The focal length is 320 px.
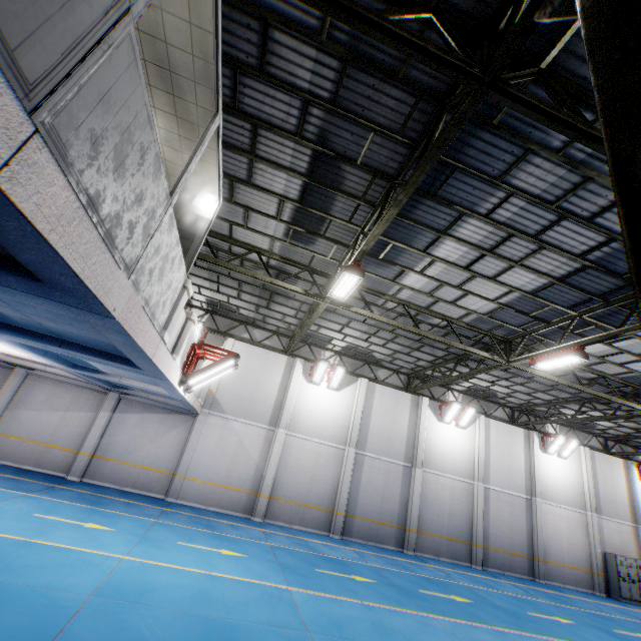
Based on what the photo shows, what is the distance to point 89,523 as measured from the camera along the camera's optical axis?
29.6 feet

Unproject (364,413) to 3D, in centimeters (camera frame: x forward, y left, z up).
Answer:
(1811, -246, -523)

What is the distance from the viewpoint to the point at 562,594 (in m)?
15.8

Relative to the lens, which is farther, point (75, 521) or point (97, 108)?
point (75, 521)

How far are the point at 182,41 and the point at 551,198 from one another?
742 cm

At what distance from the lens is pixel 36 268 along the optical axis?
105 inches

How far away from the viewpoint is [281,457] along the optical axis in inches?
635

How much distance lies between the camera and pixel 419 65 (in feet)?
17.6

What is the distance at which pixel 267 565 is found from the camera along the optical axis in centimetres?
929

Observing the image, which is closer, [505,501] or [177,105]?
[177,105]

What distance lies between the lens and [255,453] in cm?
1589

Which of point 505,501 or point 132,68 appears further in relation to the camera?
point 505,501

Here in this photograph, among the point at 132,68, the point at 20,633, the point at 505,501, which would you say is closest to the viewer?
the point at 132,68

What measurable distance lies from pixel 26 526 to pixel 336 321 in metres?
11.9

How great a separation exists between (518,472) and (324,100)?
2238cm

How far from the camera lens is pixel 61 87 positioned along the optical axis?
1898 millimetres

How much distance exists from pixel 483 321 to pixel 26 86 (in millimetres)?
13103

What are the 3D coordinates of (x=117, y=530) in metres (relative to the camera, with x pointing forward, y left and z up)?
(9.04, 5.72, -5.92)

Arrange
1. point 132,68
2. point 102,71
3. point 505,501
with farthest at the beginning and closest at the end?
point 505,501 > point 132,68 > point 102,71

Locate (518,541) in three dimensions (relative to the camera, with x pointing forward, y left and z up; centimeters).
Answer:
(1800, -1111, -1240)

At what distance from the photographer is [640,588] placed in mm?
18344

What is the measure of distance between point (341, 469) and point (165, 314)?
14.3m

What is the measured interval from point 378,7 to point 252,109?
2.98 m
